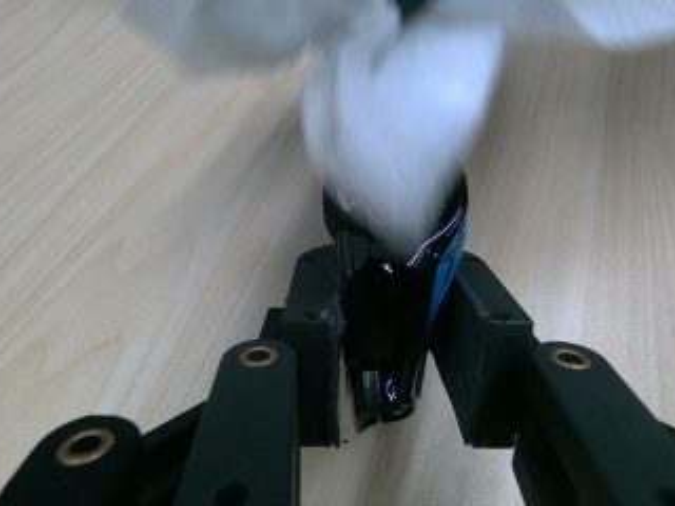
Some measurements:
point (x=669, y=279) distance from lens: 144 mm
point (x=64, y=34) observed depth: 232 mm
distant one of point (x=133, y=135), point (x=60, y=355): Point (x=133, y=135)
